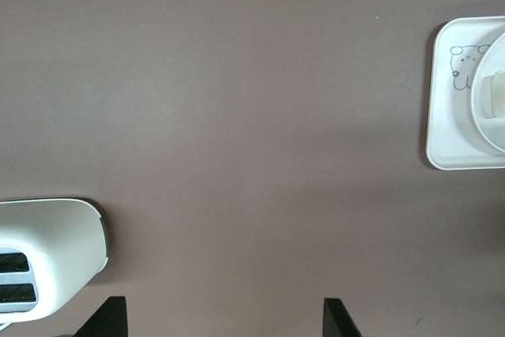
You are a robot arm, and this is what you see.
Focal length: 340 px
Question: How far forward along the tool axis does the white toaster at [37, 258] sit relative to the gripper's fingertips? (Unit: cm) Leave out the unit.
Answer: 23.5

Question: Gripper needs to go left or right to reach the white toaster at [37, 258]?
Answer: left

